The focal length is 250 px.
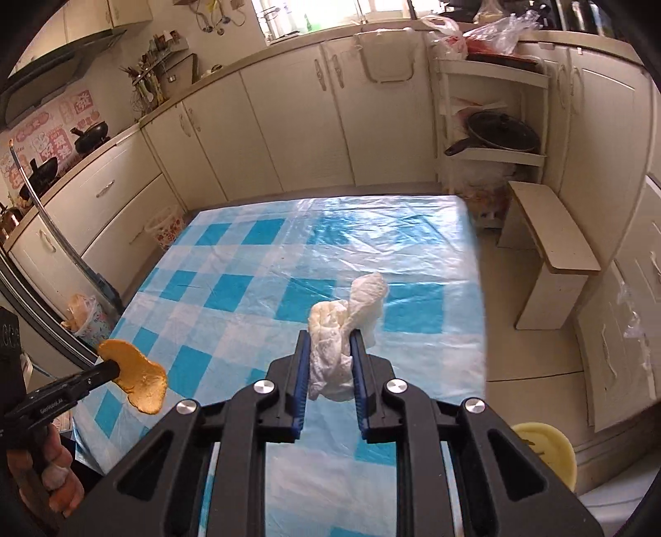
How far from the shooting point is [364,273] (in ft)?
0.874

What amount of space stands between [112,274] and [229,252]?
1.133 metres

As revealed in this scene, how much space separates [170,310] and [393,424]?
0.339m

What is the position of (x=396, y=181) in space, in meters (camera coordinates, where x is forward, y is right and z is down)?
(1.030, 0.287, -0.414)

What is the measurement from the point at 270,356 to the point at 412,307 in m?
0.139

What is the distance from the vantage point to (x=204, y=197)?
1326 mm

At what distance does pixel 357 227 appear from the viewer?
12.62 inches

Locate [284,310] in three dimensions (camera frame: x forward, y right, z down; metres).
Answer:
(0.259, -0.047, 0.035)

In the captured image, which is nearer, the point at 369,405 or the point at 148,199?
the point at 369,405

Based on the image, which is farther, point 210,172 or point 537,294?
point 210,172

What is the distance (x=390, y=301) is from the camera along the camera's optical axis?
23.5 cm

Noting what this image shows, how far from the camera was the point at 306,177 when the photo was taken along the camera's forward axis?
1.116 meters

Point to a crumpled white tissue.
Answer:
[347, 326]

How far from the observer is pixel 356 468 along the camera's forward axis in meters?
0.141

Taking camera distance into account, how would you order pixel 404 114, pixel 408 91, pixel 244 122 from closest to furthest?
pixel 408 91
pixel 404 114
pixel 244 122

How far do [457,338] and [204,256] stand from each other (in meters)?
0.362

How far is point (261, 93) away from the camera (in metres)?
0.823

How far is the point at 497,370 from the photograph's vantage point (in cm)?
51.2

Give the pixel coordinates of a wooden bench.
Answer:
(550,252)
